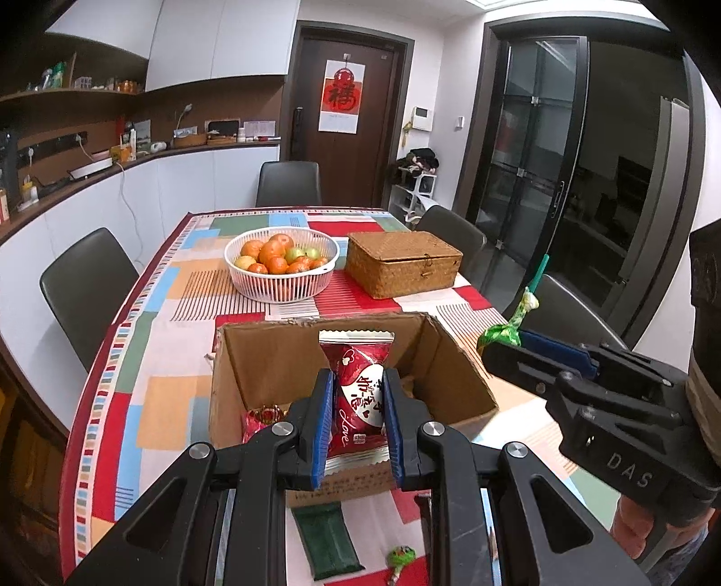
From the look of it, point <504, 242> is 156.3 cm from the camera.
The depth of point <574, 399> is 7.4 cm.
Point <155, 464> appears at a camera distance of 23.1 cm.
The real-world distance between point <155, 464> and point <356, 204> is approximately 248.7 cm.
